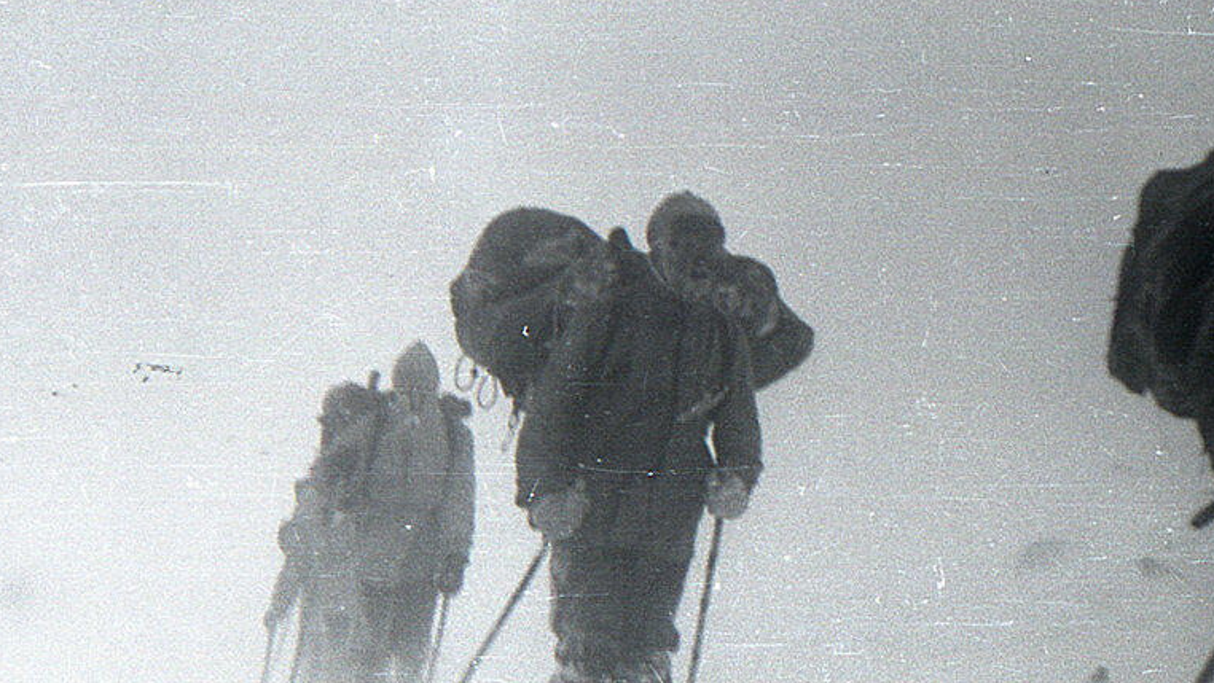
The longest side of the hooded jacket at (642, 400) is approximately 3 ft.
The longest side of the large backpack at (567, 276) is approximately 3 ft.
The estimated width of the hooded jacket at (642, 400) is 2 ft.
